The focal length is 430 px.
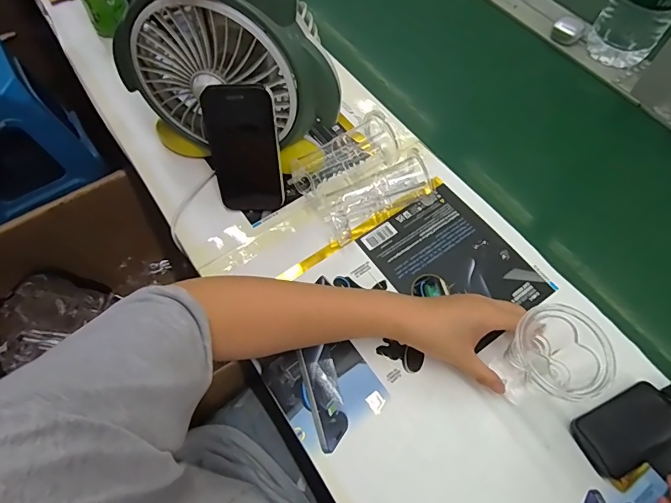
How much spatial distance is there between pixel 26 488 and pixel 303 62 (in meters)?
0.405

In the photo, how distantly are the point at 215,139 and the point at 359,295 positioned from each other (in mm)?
489

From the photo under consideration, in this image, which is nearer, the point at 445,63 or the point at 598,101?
the point at 598,101

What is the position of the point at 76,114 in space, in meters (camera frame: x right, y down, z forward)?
(-0.880, -0.465, 1.435)

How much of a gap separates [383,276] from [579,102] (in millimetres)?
602

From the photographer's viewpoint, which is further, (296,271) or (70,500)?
(296,271)

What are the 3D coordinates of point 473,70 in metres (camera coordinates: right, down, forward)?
(0.283, -0.373, 0.878)

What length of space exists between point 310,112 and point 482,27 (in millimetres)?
535

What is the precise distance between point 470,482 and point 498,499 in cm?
2.7

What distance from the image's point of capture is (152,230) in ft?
2.762

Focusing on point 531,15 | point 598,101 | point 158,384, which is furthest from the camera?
point 598,101

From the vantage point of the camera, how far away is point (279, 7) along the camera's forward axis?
39.8 cm

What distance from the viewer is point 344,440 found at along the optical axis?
412 mm

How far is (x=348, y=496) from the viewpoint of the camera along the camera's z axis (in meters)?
0.390

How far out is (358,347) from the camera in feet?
1.486

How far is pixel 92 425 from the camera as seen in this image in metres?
0.221

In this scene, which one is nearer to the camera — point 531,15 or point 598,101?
point 531,15

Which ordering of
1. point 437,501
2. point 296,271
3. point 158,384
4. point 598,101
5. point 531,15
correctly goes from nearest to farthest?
point 158,384 → point 437,501 → point 296,271 → point 531,15 → point 598,101

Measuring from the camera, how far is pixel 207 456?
50.2 cm

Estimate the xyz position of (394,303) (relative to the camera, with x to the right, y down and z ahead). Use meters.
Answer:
(0.056, 0.050, 0.409)

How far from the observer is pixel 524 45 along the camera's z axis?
807 millimetres

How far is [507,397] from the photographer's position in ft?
1.392

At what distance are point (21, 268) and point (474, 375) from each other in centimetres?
76.1
